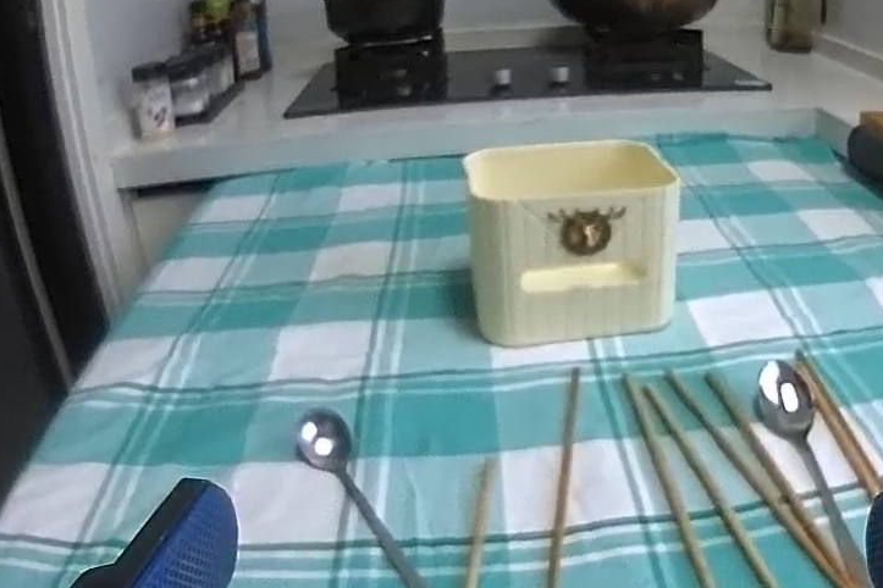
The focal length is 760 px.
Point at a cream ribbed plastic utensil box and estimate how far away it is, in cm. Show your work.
Pixel: (569, 222)
Endpoints: (472, 250), (675, 234)
Apparent size = √((675 - 472)² + (250 - 234)²) = 204 px
Physical size ≈ 15.2 cm
Depth = focal length × physical size / apparent size = 760 × 15.2 / 204 = 56.6 cm
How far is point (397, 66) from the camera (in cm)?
116.0
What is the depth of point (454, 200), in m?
0.858
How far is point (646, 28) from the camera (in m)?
1.160
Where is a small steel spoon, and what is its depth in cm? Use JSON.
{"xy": [325, 443], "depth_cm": 45.3}
